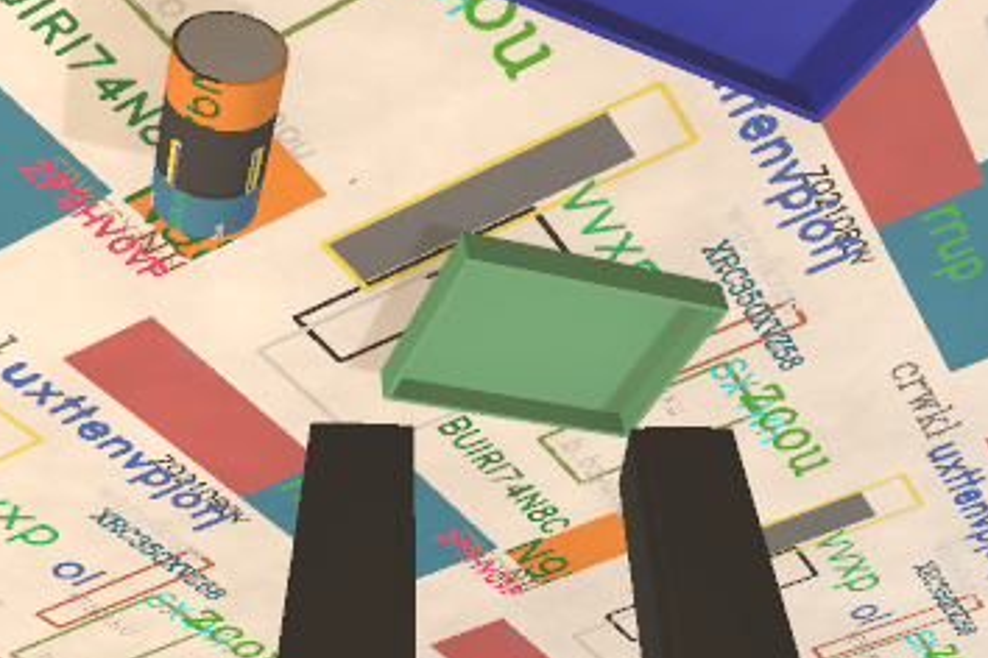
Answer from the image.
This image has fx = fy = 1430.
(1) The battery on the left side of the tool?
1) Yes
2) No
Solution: 1
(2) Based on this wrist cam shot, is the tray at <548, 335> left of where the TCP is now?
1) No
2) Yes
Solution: 1
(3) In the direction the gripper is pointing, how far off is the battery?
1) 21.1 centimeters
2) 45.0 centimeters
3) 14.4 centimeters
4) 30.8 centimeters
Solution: 1
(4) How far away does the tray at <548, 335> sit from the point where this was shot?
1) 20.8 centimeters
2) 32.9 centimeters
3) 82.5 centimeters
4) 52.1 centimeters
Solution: 4
